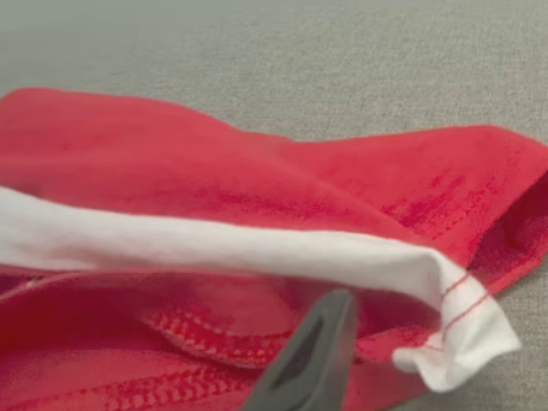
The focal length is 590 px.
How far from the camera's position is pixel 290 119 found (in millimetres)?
249

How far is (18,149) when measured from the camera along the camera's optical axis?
17.7cm

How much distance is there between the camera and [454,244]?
0.452 ft

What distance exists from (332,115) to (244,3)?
0.554 meters

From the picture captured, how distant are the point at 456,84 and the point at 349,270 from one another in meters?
0.147

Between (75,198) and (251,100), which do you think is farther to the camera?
(251,100)

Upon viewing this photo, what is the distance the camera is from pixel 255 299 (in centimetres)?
13.3

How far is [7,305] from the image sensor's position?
0.475ft

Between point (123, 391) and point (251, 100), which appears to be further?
point (251, 100)

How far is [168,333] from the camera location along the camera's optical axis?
136mm

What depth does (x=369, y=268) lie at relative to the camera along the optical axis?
116 mm

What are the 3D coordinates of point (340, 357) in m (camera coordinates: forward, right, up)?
(0.094, 0.010, -0.024)

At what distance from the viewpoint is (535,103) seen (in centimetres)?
21.2

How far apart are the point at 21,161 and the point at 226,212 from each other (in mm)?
59

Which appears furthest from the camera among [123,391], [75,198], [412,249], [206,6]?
[206,6]

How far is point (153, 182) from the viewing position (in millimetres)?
150

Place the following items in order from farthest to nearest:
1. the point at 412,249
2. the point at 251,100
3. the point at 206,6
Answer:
the point at 206,6, the point at 251,100, the point at 412,249

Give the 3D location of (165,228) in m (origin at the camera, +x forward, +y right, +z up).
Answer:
(0.139, -0.022, -0.005)

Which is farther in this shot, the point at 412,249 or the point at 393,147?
the point at 393,147

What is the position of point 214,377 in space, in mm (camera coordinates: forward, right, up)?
(134, -12, -37)

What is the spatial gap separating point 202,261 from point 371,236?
0.036 metres

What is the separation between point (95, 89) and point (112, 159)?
0.570ft

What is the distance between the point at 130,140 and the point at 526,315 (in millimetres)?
108
